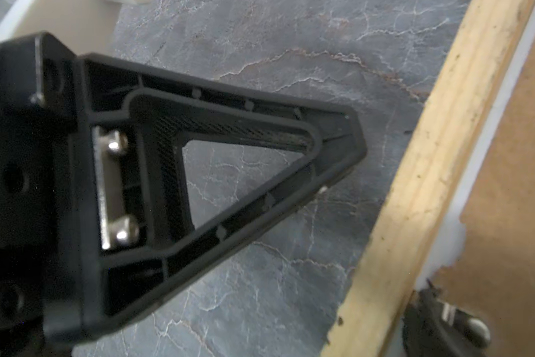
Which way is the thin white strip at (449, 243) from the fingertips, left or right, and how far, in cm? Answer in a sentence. Lining my fingers up with the thin white strip at (449, 243) takes a sideways move of 6.2 cm to the right.
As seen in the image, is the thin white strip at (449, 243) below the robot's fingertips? No.
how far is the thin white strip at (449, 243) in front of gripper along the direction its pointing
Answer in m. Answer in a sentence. In the gripper's forward direction, the gap from the tips to the thin white strip at (449, 243) measures 0.012 m.
